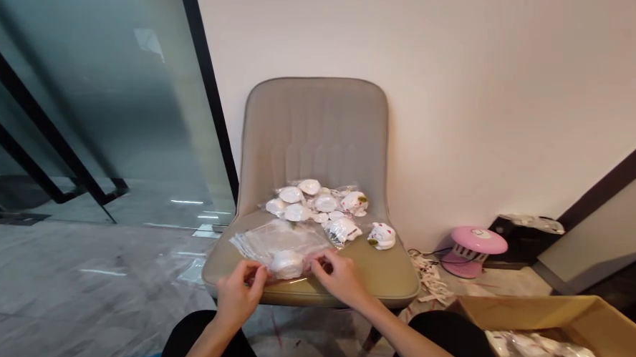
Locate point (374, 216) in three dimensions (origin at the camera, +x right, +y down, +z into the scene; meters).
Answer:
(0.162, 0.152, 0.667)

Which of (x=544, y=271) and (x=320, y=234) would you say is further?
(x=544, y=271)

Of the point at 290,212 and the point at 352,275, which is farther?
the point at 290,212

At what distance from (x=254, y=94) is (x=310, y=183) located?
0.362m

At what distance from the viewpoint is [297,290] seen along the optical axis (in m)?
0.420

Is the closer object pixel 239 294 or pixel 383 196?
pixel 239 294

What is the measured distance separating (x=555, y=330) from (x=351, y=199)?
0.891 meters

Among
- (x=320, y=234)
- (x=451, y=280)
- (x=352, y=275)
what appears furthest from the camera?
(x=451, y=280)

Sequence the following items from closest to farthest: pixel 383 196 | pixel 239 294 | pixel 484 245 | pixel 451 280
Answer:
pixel 239 294, pixel 383 196, pixel 484 245, pixel 451 280

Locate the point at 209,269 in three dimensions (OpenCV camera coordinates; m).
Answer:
(-0.240, 0.268, 0.466)

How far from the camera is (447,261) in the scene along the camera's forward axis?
1.044m

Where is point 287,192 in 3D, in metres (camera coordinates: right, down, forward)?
(-0.088, 0.057, 0.634)

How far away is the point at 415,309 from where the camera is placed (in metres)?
0.805

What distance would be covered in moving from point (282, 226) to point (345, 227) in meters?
0.175

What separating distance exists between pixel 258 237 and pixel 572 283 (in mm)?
1234

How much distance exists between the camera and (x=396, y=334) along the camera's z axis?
0.312 meters

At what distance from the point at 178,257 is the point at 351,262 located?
100.3 cm

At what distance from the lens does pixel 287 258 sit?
1.444 ft

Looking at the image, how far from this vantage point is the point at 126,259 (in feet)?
3.222

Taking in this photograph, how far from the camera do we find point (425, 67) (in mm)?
894

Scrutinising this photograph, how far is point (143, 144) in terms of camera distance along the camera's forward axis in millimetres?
1358

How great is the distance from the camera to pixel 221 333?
30.3cm

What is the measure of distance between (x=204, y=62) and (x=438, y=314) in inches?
37.62
